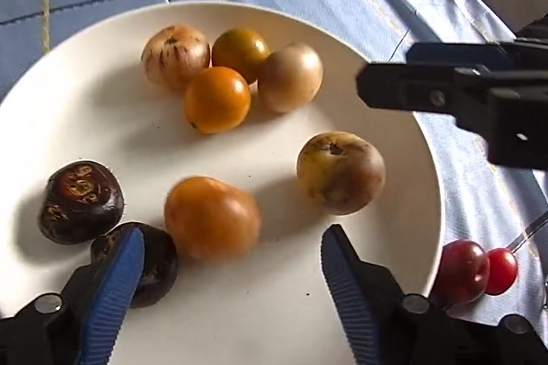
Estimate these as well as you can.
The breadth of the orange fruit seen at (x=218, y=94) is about 0.037 metres.
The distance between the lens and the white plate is 0.153 metres.
